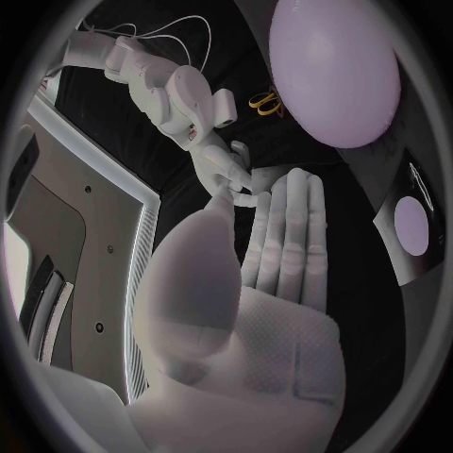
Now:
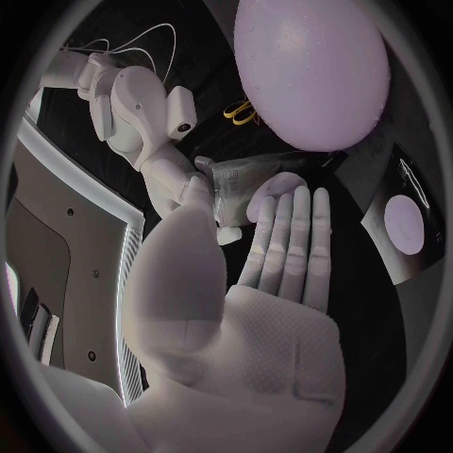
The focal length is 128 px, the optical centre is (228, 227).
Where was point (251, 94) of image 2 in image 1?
[283, 91]
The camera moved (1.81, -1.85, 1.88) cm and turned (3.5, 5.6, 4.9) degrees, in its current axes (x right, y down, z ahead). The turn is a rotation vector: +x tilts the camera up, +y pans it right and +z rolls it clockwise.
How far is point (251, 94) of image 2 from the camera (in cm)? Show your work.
Match in image 1: (283, 91)
Lens distortion: too large to triangulate
Depth ≈ 9.6 cm
